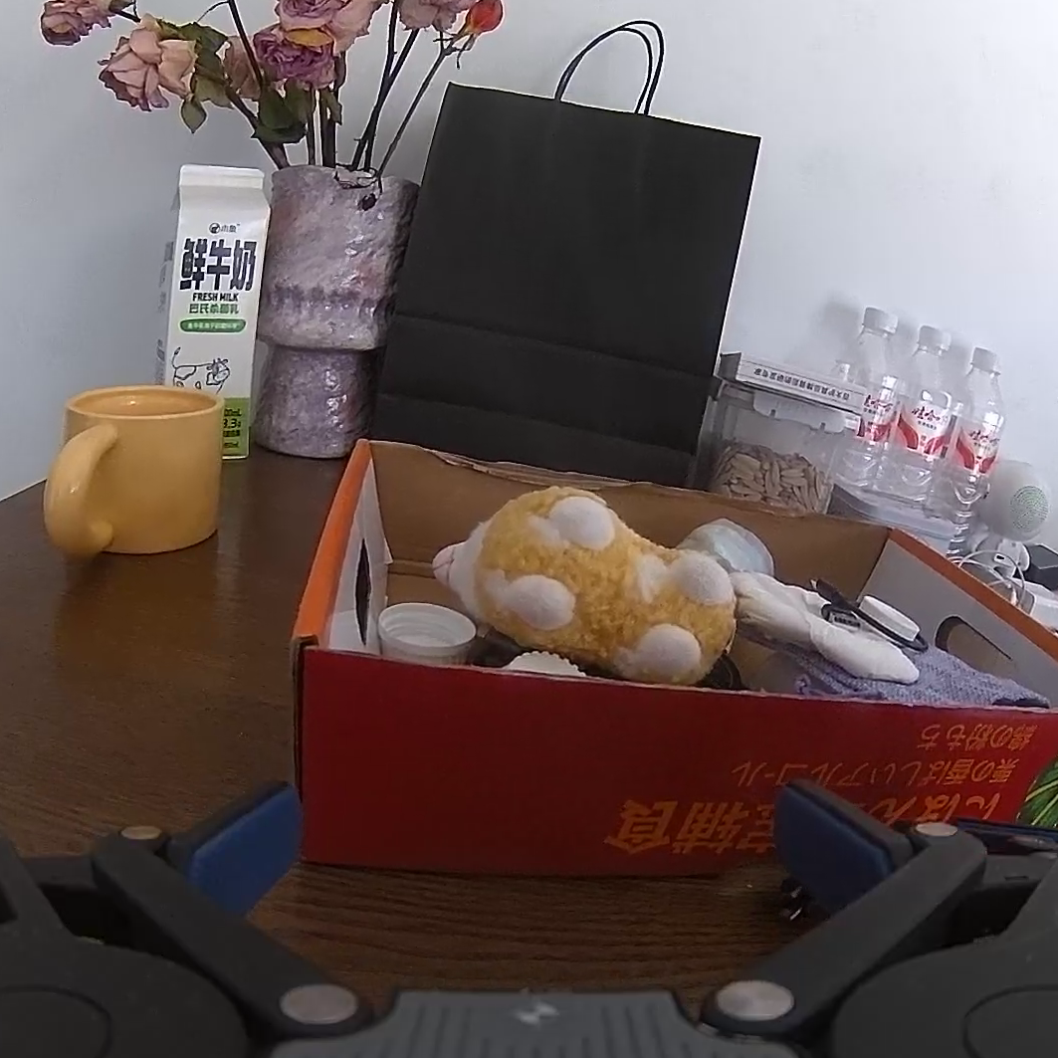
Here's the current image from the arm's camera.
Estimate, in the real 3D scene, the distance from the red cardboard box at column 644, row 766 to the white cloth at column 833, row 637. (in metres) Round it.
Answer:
It's about 0.11 metres.
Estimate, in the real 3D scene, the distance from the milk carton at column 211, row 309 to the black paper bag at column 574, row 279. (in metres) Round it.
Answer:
It's about 0.28 metres.
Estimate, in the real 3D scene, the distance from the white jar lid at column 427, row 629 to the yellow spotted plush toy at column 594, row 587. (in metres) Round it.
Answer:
It's about 0.08 metres.
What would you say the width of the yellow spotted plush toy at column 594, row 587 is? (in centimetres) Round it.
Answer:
I'd put it at 5 centimetres.
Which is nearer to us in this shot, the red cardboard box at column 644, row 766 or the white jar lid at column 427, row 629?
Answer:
The red cardboard box is closest.
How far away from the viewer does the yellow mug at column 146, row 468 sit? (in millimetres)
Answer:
Depth: 340 millimetres.
